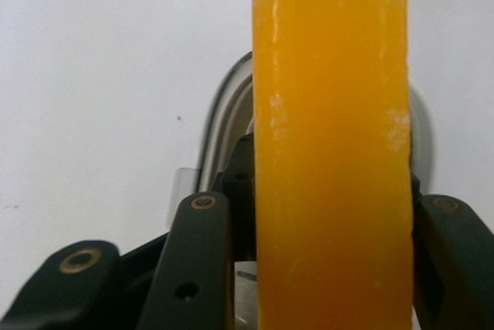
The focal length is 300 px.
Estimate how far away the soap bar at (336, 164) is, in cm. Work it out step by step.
Real size ≈ 3.7 cm
Opposite edges: (255, 166), (407, 163)
Size in pixels = sqrt((407 - 255)^2 + (166 - 163)^2) = 152 px
Distance = focal length * real size / size in pixels = 300 * 3.7 / 152 = 7.3 cm
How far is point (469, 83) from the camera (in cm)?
16.1
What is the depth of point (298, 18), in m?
0.069
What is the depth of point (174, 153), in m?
0.165
